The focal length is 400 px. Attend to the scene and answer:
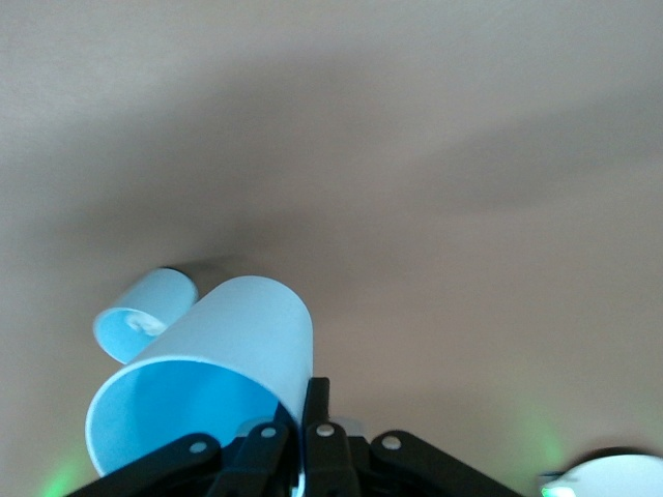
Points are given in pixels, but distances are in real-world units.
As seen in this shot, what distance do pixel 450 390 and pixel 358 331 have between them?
0.482ft

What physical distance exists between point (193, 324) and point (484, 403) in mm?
464

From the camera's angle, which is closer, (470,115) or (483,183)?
(470,115)

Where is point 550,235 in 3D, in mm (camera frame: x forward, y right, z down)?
(378, 205, -14)

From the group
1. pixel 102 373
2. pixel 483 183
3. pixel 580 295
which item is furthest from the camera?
pixel 102 373

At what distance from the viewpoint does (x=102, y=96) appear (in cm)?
34.0

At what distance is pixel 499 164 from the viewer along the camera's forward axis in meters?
0.347

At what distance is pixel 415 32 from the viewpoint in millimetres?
300

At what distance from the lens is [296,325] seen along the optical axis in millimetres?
173

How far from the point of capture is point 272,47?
313 millimetres

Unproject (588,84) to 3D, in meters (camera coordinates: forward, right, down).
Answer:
(0.310, 0.199, -0.129)

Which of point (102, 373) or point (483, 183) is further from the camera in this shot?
point (102, 373)

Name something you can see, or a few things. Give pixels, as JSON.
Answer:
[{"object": "cup", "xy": [213, 362]}]

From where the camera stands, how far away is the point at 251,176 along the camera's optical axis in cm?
36.9

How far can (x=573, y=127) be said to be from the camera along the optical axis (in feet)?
1.072

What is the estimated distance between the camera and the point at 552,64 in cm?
30.5

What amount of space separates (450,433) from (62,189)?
1.775 feet

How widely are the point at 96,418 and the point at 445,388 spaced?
432mm
